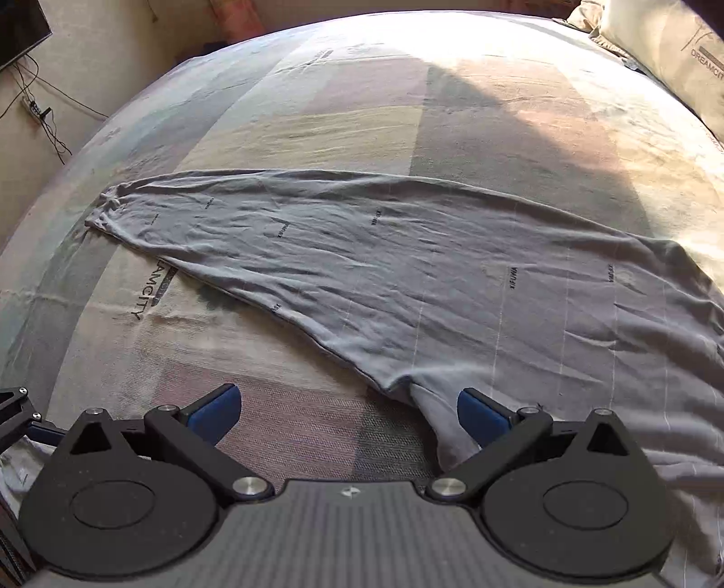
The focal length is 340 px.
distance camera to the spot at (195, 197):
36.0 cm
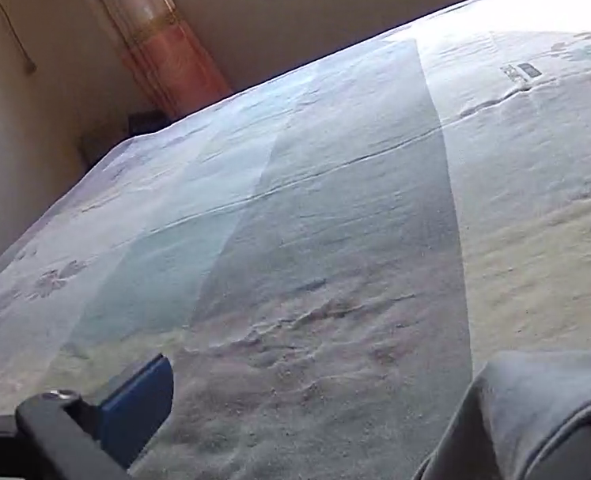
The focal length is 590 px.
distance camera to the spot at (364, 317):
40.1 cm
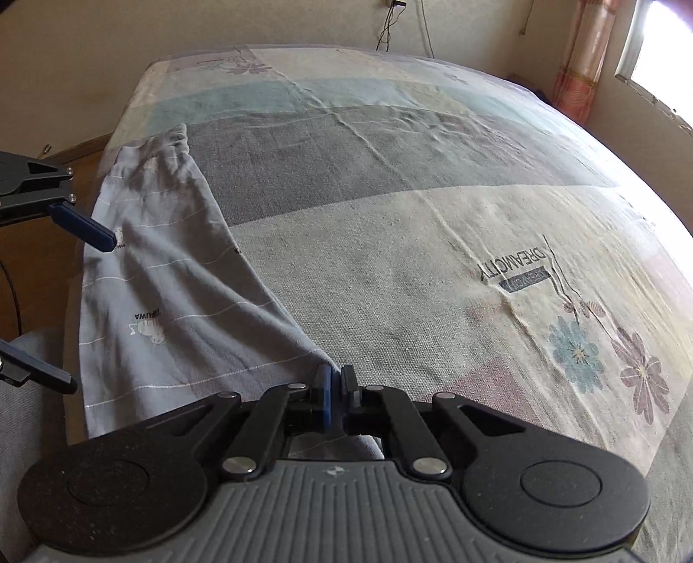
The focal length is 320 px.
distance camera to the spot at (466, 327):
20.8 cm
